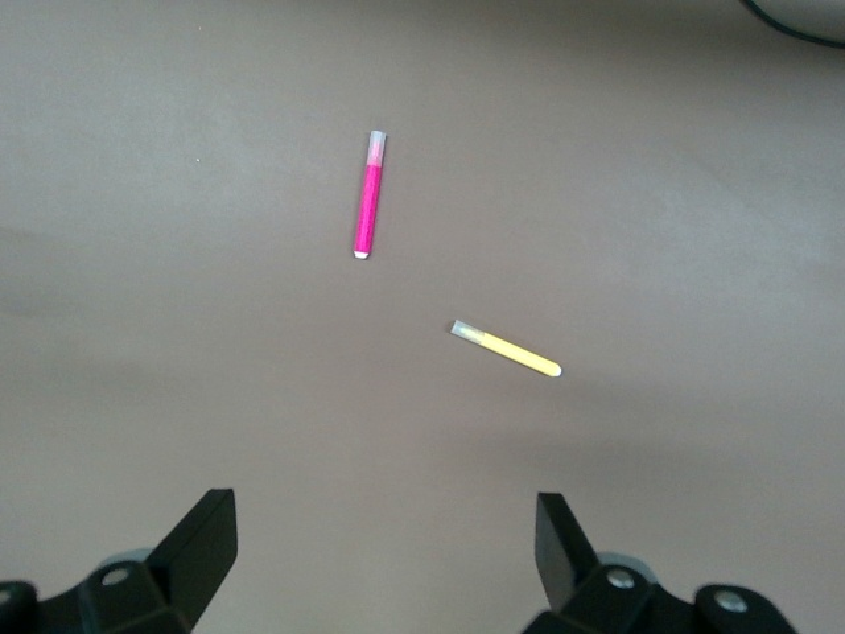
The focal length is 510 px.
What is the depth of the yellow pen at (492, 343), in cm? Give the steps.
True span ≈ 13.4 cm
Edges: (453, 326), (561, 373)
Apparent span = √((561 - 453)² + (373 - 326)²) = 118 px
Distance = focal length · true span / apparent span = 510 · 13.4 / 118 = 57.9 cm
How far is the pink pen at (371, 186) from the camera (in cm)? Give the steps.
True span ≈ 13.5 cm
Edges: (361, 258), (379, 131)
Apparent span = √((379 - 361)² + (258 - 131)²) = 128 px
Distance = focal length · true span / apparent span = 510 · 13.5 / 128 = 53.8 cm
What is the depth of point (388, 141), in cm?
54.2
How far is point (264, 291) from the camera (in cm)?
56.2
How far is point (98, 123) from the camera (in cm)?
53.3
